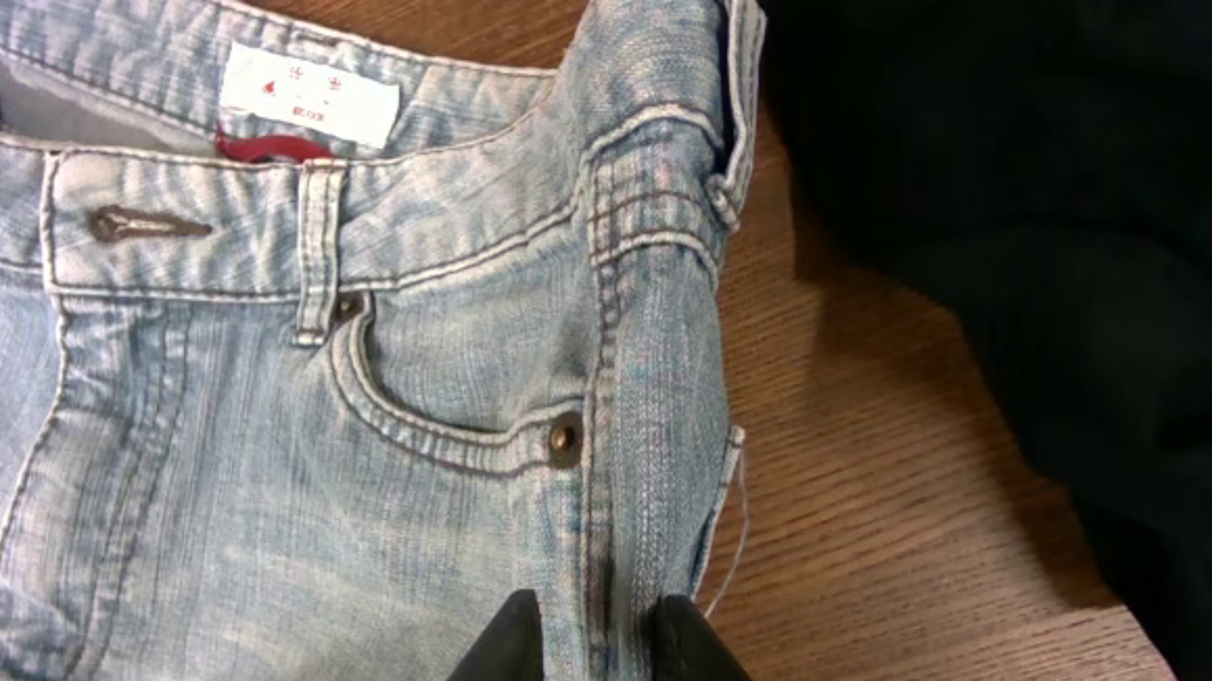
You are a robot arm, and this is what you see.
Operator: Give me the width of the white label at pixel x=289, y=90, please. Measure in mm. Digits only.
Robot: 18
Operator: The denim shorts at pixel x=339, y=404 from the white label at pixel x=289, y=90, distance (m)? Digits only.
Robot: 0.092
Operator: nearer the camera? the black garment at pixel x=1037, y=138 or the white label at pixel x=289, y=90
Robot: black garment
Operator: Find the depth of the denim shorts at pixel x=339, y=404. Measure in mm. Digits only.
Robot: 189
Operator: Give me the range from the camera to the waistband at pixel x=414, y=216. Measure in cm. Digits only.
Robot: 18.5
